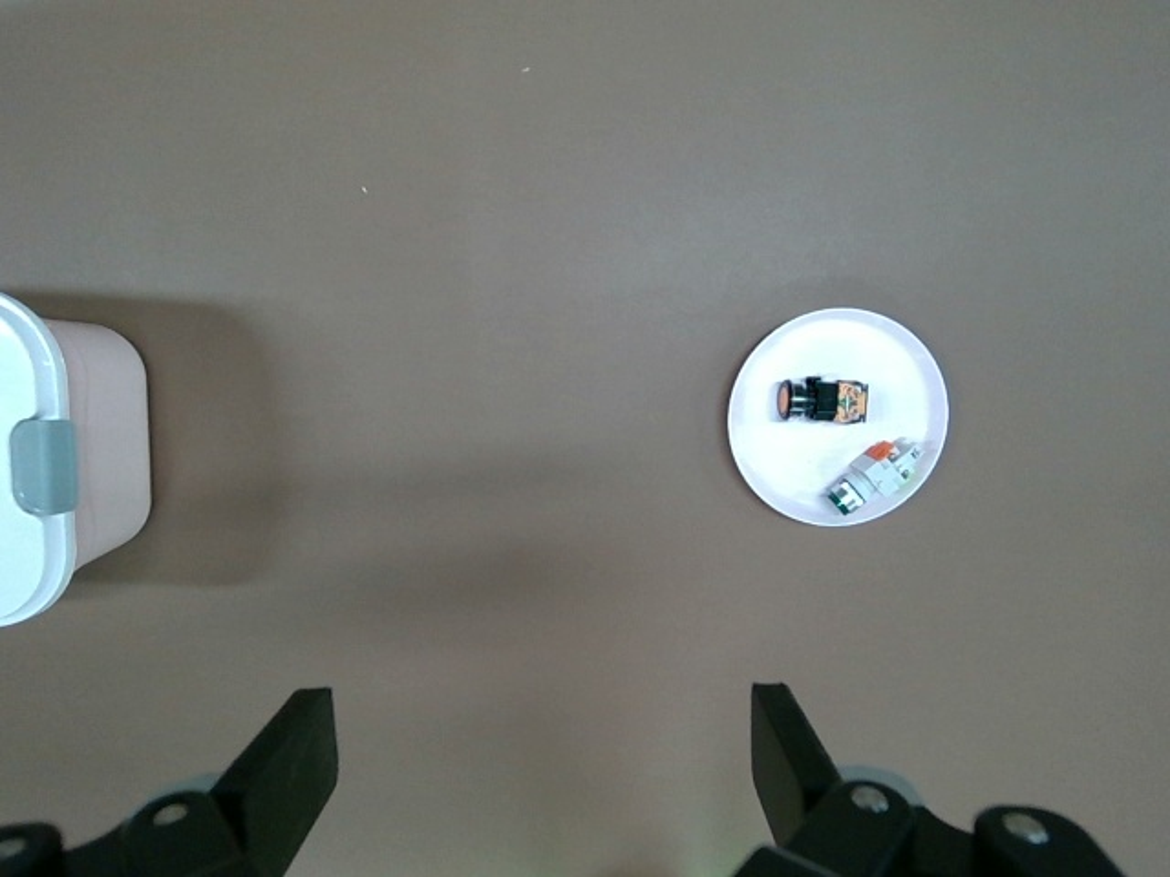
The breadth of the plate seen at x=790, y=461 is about 19 centimeters.
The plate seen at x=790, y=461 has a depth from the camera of 61 centimeters.
